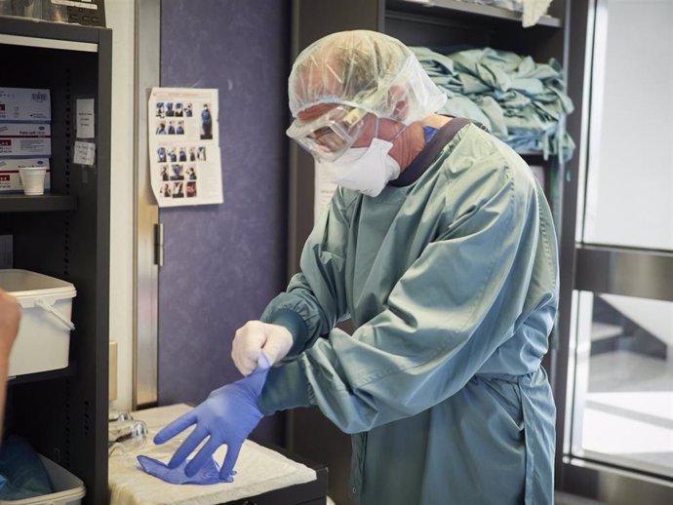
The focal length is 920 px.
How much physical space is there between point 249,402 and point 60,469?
2.74ft

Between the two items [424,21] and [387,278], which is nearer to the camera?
[387,278]

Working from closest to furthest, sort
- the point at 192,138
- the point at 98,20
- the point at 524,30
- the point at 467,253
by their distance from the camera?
the point at 467,253 → the point at 98,20 → the point at 192,138 → the point at 524,30

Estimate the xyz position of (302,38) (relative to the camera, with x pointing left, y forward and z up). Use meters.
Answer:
(0.10, 2.78, 0.65)

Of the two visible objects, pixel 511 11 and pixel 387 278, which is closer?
pixel 387 278

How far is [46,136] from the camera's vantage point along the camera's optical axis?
2.14m

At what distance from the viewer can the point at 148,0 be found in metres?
2.50

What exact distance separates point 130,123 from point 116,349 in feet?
2.05

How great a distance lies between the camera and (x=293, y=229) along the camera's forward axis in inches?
114

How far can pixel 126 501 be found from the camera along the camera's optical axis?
79.9 inches

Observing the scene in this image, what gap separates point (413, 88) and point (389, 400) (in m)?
0.56

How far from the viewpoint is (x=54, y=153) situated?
213 centimetres

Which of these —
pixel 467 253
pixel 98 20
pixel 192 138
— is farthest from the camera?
pixel 192 138

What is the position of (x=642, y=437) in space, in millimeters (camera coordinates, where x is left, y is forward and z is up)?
(-1092, 3285, -660)

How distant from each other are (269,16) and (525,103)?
2.78 feet

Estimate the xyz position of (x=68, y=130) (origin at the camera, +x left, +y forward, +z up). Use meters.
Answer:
(0.60, 2.07, 0.28)

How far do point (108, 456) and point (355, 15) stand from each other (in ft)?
4.52

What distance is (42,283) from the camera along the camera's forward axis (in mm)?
2086

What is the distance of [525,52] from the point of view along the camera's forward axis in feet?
10.6

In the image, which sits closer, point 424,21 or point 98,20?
point 98,20

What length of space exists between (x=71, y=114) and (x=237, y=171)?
78 centimetres

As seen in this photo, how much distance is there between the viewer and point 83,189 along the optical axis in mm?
2004

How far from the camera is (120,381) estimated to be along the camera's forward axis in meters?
2.61
